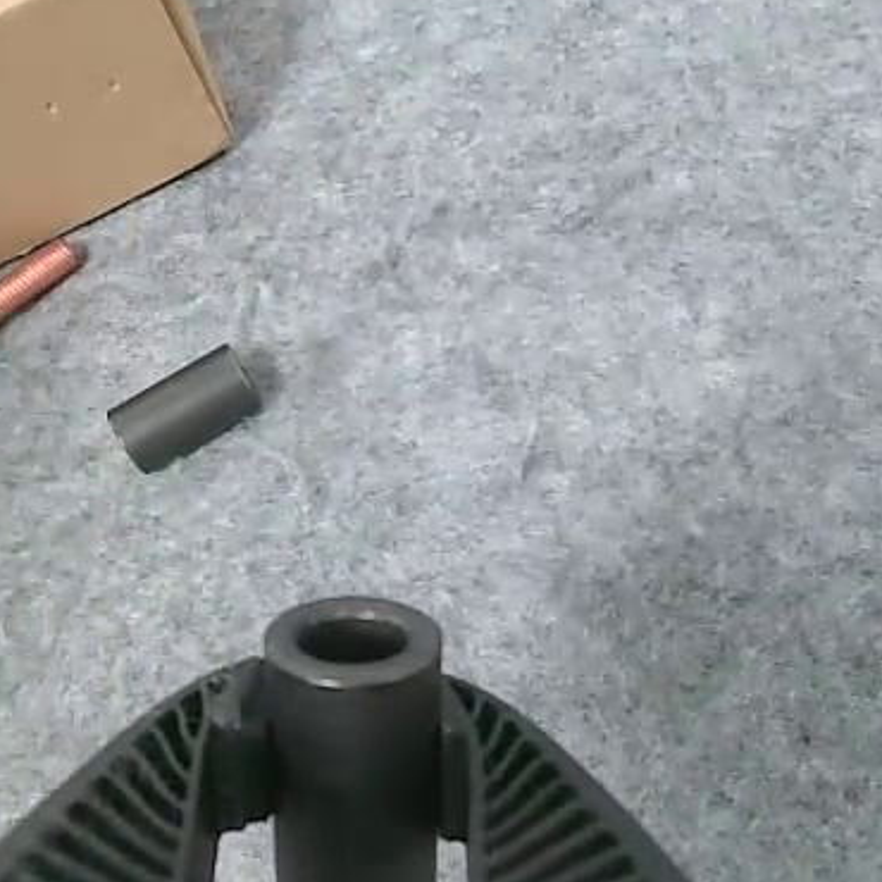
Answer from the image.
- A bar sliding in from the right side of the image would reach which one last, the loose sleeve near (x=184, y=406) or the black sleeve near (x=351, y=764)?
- the loose sleeve
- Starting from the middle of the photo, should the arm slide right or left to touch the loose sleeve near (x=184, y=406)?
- left
